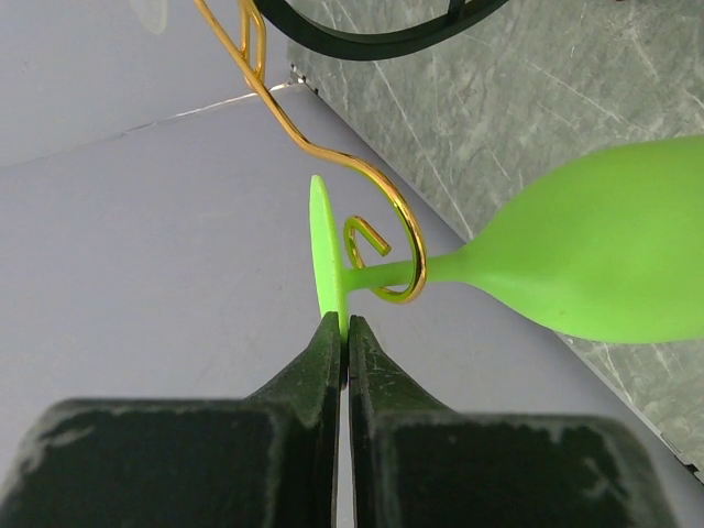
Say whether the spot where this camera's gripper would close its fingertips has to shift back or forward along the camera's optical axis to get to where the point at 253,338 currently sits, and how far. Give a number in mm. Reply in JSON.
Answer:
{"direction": "forward", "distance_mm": 252}

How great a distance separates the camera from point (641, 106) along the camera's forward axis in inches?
11.61

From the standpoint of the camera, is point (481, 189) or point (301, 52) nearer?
point (481, 189)

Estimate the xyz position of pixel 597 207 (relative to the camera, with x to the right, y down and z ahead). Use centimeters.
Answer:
(8.4, -2.0, 14.5)

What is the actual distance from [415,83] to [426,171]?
0.305 ft

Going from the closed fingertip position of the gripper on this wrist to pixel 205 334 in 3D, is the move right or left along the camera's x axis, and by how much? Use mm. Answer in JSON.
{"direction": "left", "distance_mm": 134}

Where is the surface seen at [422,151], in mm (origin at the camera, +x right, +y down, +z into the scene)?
(79, -127, 472)

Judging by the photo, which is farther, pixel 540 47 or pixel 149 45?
pixel 149 45

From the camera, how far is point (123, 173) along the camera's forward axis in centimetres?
47.6

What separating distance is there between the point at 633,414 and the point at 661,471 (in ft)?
0.186

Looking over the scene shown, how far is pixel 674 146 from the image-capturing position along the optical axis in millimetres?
152

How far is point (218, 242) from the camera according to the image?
17.77 inches

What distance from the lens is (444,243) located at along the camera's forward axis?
1.682ft

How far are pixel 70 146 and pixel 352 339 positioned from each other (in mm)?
503

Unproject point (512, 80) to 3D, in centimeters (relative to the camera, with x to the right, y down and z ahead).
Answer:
(13.5, -15.6, 35.9)

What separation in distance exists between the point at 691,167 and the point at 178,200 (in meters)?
0.448

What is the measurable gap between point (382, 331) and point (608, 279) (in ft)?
0.983

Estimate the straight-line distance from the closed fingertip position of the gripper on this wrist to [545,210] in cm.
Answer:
7.8

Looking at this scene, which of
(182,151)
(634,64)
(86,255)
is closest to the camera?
(634,64)

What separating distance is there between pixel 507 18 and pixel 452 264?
0.280 m

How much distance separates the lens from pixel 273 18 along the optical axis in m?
0.172

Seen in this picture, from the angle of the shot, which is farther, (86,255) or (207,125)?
(207,125)

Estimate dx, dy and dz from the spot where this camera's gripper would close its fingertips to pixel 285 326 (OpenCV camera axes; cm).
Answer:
(-6.4, 3.8, 26.5)

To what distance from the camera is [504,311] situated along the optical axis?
18.75 inches

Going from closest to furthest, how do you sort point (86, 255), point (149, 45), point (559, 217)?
point (559, 217) < point (86, 255) < point (149, 45)

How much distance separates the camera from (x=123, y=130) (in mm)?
507

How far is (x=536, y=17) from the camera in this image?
0.322m
